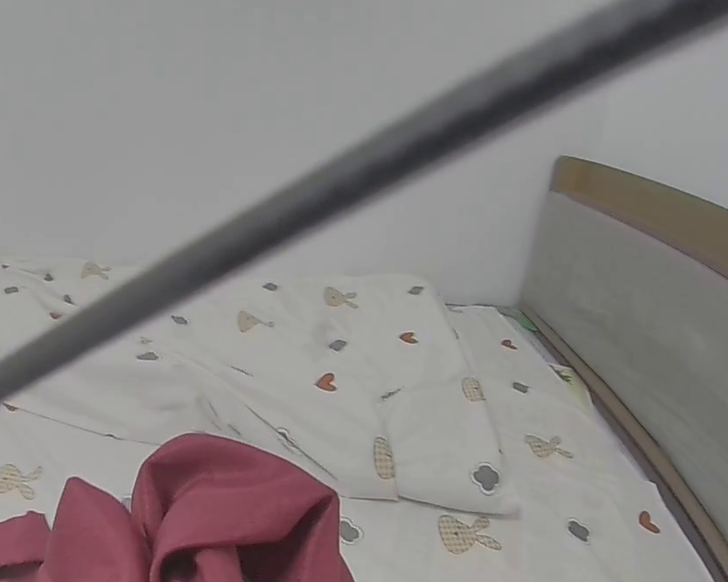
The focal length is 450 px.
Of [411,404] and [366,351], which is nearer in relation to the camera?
[411,404]

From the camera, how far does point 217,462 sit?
86mm

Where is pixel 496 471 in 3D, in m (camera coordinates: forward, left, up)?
(0.603, -0.188, -0.233)

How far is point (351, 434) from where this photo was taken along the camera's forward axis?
2.002ft

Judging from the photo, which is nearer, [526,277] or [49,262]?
[49,262]

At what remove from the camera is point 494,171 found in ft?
3.874

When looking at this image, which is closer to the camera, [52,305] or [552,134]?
[52,305]

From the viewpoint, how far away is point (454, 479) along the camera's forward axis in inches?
23.10

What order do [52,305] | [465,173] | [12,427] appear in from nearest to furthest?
[12,427] → [52,305] → [465,173]

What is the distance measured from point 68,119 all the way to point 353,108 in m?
0.674

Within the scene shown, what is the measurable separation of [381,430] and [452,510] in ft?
0.483

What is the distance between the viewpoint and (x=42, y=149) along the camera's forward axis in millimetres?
899

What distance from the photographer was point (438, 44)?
3.399ft

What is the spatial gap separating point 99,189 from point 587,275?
1.154m

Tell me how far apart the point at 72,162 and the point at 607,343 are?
127.1 cm

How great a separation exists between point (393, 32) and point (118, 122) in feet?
2.184

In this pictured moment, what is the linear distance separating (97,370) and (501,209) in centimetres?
103.4

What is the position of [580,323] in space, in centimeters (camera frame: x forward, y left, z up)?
(105.5, -49.5, -6.3)

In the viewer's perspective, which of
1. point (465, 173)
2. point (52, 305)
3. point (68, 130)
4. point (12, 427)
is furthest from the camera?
point (465, 173)

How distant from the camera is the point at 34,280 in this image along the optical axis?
0.862 m

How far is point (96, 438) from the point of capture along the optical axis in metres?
0.566

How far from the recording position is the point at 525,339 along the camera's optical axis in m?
1.162

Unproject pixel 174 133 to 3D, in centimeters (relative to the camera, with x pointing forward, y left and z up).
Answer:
(96.9, 41.6, 37.9)
